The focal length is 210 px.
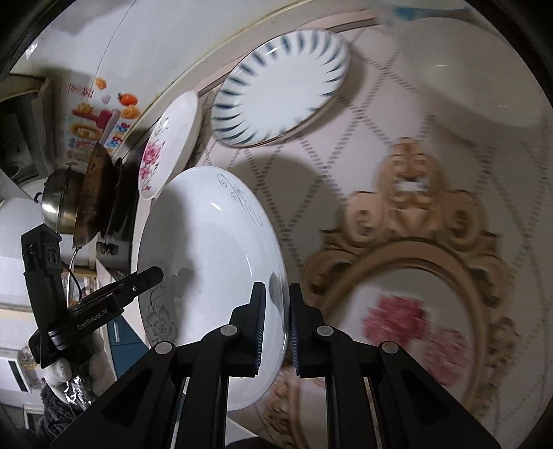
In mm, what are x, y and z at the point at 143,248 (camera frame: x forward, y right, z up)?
(188, -135, -15)

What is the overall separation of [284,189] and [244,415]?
25.0 cm

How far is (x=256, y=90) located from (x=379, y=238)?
0.226 m

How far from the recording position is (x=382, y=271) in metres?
0.128

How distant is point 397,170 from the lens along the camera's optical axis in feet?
0.417

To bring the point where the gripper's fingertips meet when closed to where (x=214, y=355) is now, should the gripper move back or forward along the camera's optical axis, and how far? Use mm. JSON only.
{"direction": "back", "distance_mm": 69}

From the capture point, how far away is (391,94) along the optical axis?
0.129 m

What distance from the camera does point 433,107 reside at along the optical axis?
108 millimetres

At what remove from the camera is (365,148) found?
0.142m

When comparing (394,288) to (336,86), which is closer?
(394,288)

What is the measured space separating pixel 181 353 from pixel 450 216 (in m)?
0.163

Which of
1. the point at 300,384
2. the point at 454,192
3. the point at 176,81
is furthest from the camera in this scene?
the point at 176,81

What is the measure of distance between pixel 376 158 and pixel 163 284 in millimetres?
229

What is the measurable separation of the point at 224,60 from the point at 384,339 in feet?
1.364

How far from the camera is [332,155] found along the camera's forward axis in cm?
15.8

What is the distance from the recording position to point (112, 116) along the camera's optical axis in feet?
1.274

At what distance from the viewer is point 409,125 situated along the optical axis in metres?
0.121

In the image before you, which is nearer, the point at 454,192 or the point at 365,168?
the point at 454,192

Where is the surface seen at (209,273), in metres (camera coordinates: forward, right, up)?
(0.176, -0.057, -0.034)

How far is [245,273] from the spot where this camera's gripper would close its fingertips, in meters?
0.036

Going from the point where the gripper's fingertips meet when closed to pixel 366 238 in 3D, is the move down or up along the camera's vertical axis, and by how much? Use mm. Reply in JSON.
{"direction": "up", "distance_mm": 33}

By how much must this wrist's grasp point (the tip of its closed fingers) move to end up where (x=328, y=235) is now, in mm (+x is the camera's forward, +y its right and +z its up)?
(24, 38, 35)

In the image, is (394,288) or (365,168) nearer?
(394,288)

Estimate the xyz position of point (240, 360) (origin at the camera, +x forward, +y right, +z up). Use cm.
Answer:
(6.3, -1.2, -4.3)

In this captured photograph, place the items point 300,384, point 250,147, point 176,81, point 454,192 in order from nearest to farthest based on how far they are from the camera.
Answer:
point 454,192
point 300,384
point 250,147
point 176,81

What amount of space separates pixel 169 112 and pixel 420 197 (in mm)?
443

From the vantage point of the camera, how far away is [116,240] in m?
0.482
